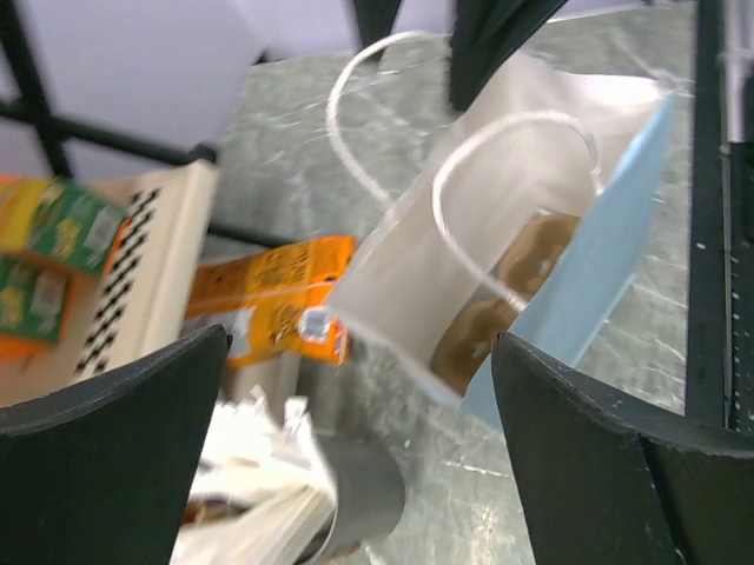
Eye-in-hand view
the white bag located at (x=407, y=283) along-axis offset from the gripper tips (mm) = 155
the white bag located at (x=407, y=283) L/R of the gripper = right
